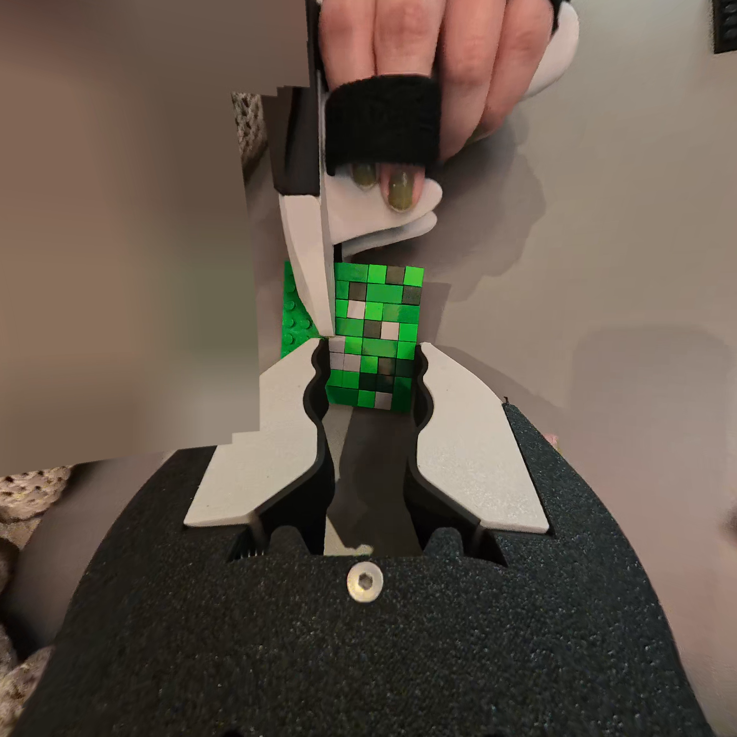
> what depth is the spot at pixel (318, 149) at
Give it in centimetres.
10.6 centimetres.
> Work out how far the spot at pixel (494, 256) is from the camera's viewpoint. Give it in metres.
0.155 metres.
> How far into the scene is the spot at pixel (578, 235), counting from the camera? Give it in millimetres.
145 millimetres.
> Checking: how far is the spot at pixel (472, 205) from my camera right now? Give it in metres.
0.167 metres.
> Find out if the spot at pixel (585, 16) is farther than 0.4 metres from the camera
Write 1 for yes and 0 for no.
0
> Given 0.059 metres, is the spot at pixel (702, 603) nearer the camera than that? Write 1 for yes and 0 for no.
0
